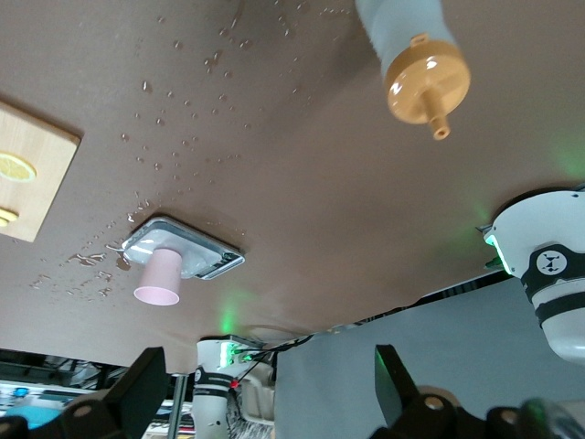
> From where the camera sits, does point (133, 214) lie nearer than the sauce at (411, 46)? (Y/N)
N
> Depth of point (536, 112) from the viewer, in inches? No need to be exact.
approximately 17 in
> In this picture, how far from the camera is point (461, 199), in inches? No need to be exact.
approximately 23 in
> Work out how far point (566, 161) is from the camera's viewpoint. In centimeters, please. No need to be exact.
approximately 51 cm
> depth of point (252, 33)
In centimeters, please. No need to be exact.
approximately 36 cm
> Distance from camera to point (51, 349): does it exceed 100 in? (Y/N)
N
